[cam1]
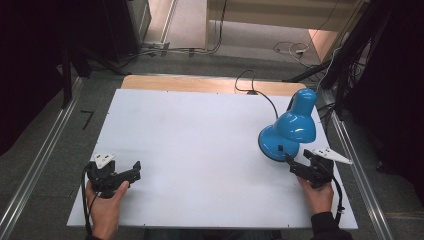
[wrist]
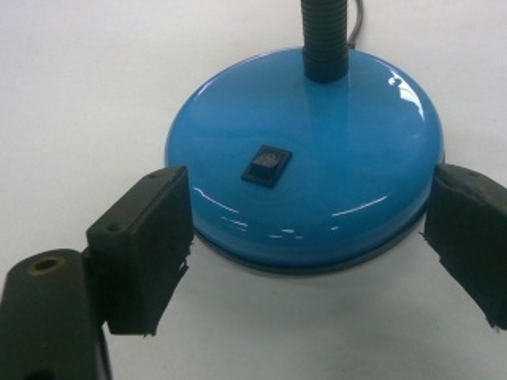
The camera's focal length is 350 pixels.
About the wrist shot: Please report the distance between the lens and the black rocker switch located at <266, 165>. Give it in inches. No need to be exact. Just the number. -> 6
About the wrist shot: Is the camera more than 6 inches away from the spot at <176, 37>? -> Yes.
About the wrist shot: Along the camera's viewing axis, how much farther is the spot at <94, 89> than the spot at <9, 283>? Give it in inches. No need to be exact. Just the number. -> 8
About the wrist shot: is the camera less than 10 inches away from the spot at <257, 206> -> Yes.
